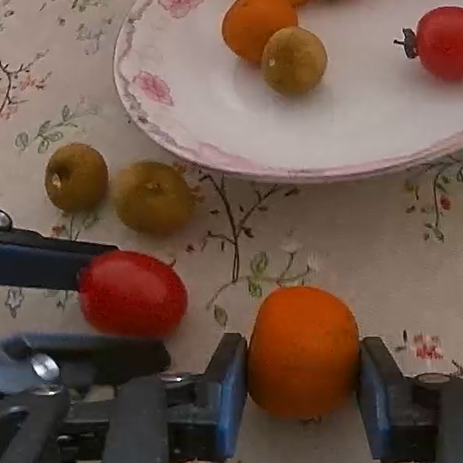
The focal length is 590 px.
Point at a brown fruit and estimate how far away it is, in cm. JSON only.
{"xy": [77, 174], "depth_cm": 21.1}
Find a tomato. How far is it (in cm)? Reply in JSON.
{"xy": [129, 294], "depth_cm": 17.3}
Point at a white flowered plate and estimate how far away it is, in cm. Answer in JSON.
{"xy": [377, 113], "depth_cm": 21.7}
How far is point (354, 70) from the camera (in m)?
0.233
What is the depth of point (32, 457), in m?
0.067
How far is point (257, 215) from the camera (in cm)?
20.9
